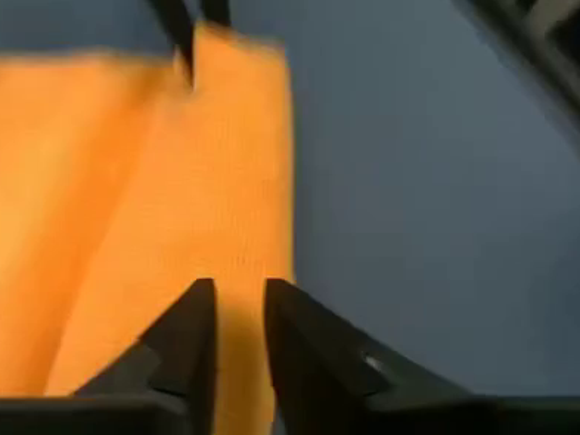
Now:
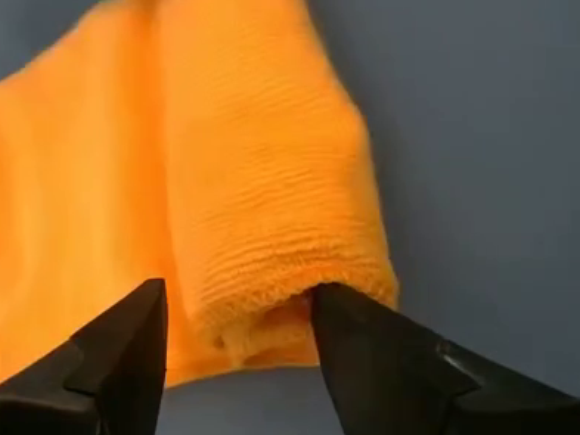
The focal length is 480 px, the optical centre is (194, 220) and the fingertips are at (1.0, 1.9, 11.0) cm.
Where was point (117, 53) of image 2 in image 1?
[100, 112]
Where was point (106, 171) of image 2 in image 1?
[31, 218]
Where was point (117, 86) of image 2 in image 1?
[85, 142]
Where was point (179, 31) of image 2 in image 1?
[176, 134]
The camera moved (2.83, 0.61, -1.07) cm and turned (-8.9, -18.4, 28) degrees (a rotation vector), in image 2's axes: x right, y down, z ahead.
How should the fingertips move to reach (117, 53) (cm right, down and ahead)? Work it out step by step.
Match in image 1: (100, 112)
Lens distortion: small
With the camera's turn undone = (100, 112) rotated by (8.9, 18.4, -28) degrees = (191, 58)
Disparity in x = 191 - 117 = 74 px
Pixels from centre = 191 - 194 = -3 px
Depth = (focal length × move right - pixels from centre × move ahead) / disparity = (480 × 2.83 - (-3) × (-1.07)) / 74 = (1358.4 - 3.21) / 74 = 1355.19 / 74 = 18.3 cm
Right of the camera = (x - centre x) × depth / focal length = (117 - 194) × 18.3 / 480 = -2.9 cm
Down from the camera = (y - centre y) × depth / focal length = (53 - 220) × 18.3 / 480 = -6.4 cm
Offset = (right, down, depth) - fingertips = (-2.9, -6.4, 18.3) - (1.0, 1.9, 11.0) = (-3.9, -8.3, 7.3) cm
Between the fingers? no
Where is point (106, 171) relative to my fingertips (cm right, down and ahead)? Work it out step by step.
Match in image 1: (31, 218)
Lens distortion: small
With the camera's turn undone = (31, 218) rotated by (8.9, 18.4, -28) degrees = (185, 184)
Disparity in x = 185 - 106 = 79 px
Pixels from centre = 185 - 194 = -9 px
Depth = (focal length × move right - pixels from centre × move ahead) / disparity = (480 × 2.83 - (-9) × (-1.07)) / 79 = (1358.4 - 9.63) / 79 = 1348.77 / 79 = 17.1 cm
Right of the camera = (x - centre x) × depth / focal length = (106 - 194) × 17.1 / 480 = -3.1 cm
Down from the camera = (y - centre y) × depth / focal length = (171 - 220) × 17.1 / 480 = -1.7 cm
Offset = (right, down, depth) - fingertips = (-3.1, -1.7, 17.1) - (1.0, 1.9, 11.0) = (-4.1, -3.6, 6.1) cm
Between the fingers? no
